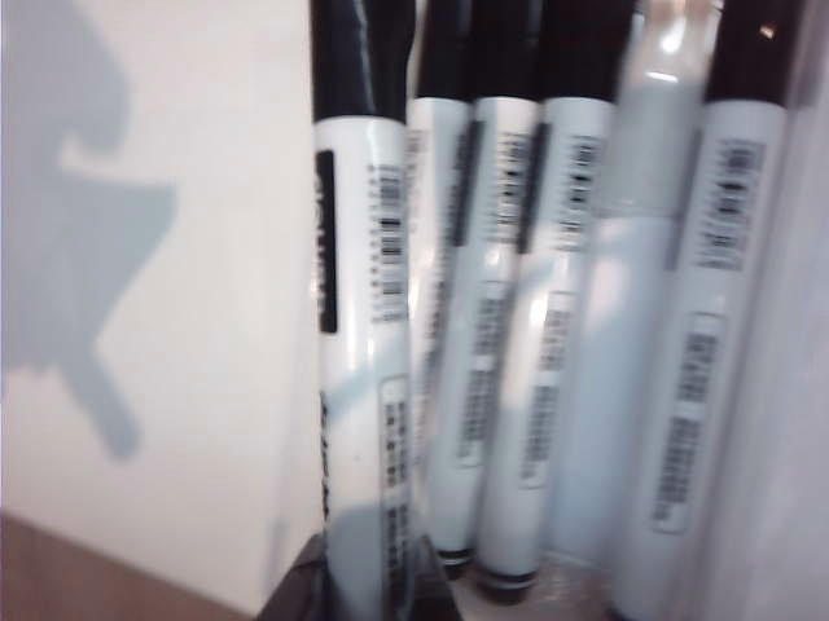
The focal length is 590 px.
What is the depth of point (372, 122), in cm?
8.6
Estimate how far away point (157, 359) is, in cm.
19.9
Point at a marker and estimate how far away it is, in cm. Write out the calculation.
Location: (360, 38)
Endpoints: (320, 310), (407, 310)
Span in the image = 407 − 320 = 87 px
True span ≈ 1.3 cm
Depth = focal length × true span / span in the image = 590 × 1.3 / 87 = 8.8 cm
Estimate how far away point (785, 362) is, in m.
0.109
